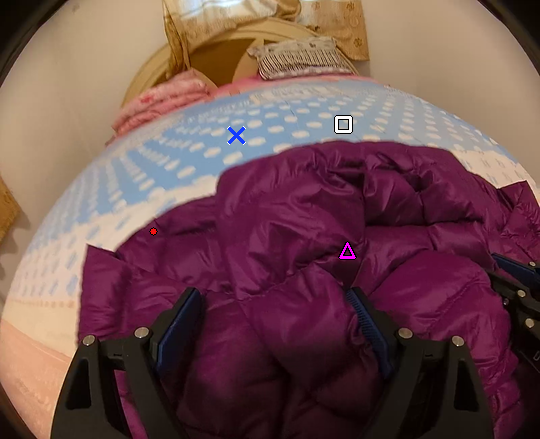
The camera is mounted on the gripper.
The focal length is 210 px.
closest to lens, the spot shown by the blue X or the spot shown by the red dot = The spot shown by the red dot
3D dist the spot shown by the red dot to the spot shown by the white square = 34.9 cm
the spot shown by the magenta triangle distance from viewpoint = 12.2 cm
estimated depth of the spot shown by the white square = 32.9 cm
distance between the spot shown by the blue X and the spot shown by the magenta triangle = 32.0 cm
